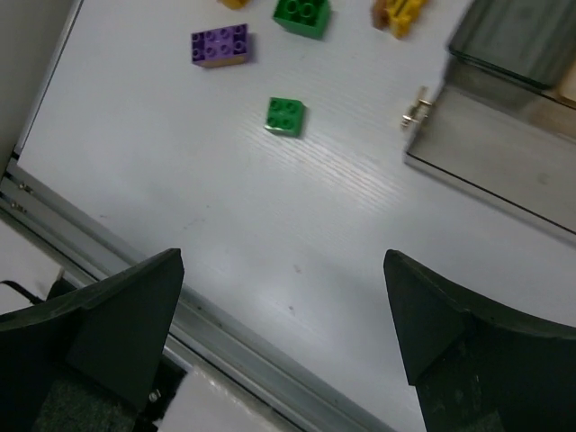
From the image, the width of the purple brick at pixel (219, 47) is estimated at 35 millimeters.
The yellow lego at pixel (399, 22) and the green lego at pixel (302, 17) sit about 92 millimeters from each other.
